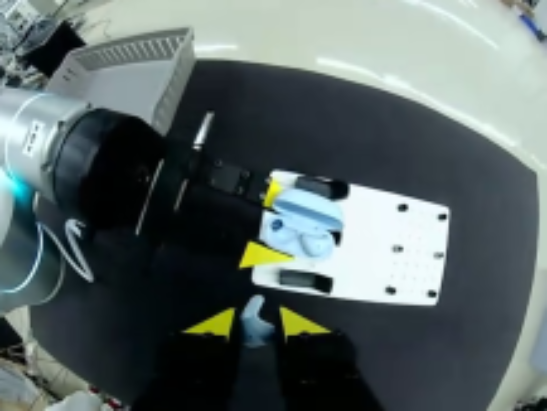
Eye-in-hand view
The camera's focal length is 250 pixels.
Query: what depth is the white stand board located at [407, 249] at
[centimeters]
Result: 31.8 cm.
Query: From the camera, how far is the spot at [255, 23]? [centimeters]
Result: 48.8 cm.
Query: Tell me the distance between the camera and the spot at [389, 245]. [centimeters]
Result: 31.9 cm.
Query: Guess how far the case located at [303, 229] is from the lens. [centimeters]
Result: 15.9 cm.
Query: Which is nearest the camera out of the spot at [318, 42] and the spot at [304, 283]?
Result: The spot at [304, 283].
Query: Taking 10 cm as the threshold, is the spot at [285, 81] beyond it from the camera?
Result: Yes.
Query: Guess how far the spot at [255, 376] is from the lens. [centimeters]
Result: 29.2 cm.
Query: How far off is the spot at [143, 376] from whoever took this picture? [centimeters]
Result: 29.0 cm.
